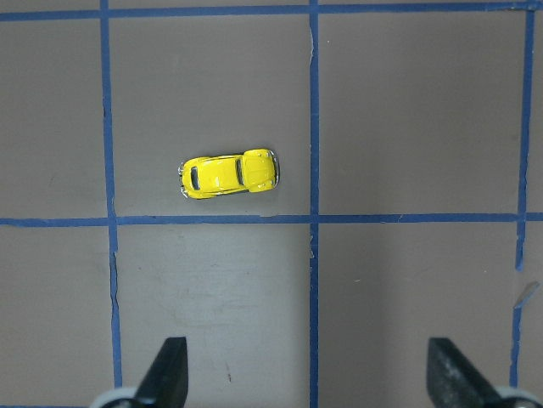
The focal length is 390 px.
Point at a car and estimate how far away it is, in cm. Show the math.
Pixel: (249, 172)
Edge pixels: (181, 181), (278, 167)
Apparent size = √((278 − 181)² + (181 − 167)²) = 98 px
Physical size ≈ 11.2 cm
Depth = focal length × physical size / apparent size = 390 × 11.2 / 98 = 44.6 cm
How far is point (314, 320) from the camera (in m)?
0.47
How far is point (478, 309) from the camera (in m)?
0.47
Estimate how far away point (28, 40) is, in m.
0.45
